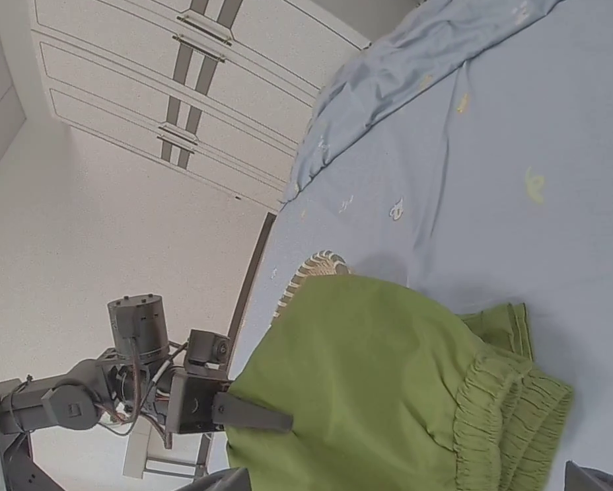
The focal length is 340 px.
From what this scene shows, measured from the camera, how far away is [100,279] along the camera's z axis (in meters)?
2.681

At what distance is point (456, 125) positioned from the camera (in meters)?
0.462

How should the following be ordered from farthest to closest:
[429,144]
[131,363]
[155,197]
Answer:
[155,197] → [429,144] → [131,363]

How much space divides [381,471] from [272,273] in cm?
85.4

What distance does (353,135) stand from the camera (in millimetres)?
835

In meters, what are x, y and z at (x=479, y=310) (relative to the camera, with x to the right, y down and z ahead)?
(0.159, 0.058, 0.285)

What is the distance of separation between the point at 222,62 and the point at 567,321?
160.8cm

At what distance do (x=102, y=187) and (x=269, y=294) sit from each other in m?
2.349

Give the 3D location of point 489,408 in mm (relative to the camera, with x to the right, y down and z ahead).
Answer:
(109, 99, 172)

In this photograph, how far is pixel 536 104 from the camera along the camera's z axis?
0.325m

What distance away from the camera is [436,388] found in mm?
205

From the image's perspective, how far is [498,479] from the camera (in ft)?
0.529

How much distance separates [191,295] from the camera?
2916 millimetres

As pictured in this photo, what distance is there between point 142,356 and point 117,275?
276.3 centimetres

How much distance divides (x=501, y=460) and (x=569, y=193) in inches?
9.06

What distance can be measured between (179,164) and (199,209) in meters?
0.656

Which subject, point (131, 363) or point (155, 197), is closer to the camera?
point (131, 363)

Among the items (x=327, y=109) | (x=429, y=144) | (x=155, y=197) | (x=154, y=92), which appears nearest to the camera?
(x=429, y=144)

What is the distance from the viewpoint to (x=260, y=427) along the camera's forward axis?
0.271 meters

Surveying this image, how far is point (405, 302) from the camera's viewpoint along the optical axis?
0.839 feet

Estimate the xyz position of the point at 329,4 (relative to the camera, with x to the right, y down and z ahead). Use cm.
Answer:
(3.7, -84.4, 111.0)

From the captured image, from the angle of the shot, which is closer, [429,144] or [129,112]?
[429,144]
